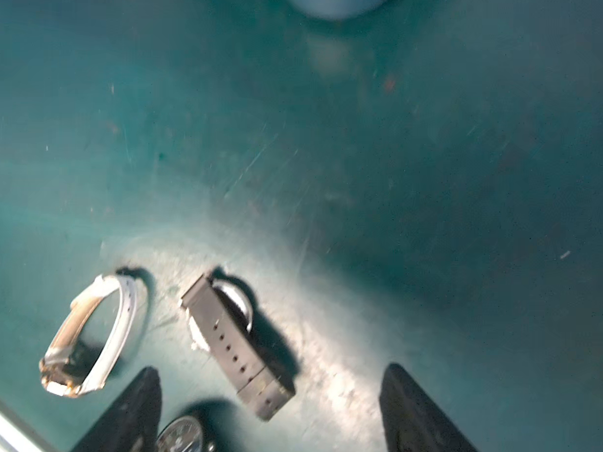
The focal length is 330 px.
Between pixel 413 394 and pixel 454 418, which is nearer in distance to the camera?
pixel 413 394

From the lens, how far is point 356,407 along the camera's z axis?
0.185 metres

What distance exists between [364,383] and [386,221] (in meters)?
0.081

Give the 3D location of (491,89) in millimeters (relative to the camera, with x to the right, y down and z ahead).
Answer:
(94, -64, 176)

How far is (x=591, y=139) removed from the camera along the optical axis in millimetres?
171

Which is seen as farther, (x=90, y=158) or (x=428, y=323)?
(x=90, y=158)

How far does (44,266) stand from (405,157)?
0.795 feet

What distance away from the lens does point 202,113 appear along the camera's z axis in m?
0.195

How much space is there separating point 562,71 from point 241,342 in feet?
0.662

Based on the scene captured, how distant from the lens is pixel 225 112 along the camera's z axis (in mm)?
193

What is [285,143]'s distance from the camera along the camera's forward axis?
189 millimetres

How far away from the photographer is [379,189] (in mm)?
183

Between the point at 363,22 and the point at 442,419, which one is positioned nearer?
the point at 442,419

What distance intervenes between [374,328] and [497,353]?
0.057 metres

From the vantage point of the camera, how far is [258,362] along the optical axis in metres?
0.172

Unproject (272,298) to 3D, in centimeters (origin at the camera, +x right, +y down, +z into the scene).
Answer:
(-1.8, 3.8, 19.0)

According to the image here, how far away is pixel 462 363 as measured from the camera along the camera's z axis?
17.9 cm

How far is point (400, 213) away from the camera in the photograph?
0.182m

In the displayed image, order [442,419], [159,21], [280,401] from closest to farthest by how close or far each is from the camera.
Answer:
[442,419]
[280,401]
[159,21]

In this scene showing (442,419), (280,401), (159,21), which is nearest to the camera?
(442,419)

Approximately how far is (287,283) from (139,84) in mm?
152

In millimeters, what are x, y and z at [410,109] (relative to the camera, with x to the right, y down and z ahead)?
(57, -58, 180)

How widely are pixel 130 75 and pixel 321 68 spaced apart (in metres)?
0.125
